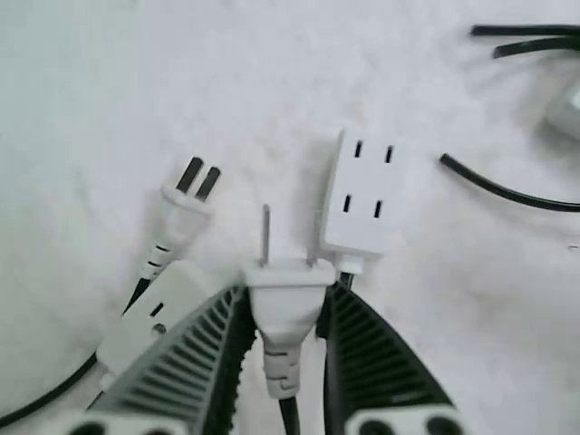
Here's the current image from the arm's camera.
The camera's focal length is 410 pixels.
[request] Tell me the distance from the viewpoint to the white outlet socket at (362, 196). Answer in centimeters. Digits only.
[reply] 17.1
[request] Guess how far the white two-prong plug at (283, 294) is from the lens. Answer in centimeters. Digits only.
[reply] 11.1
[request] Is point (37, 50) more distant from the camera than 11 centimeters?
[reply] Yes
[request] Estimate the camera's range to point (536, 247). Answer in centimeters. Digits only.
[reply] 17.0
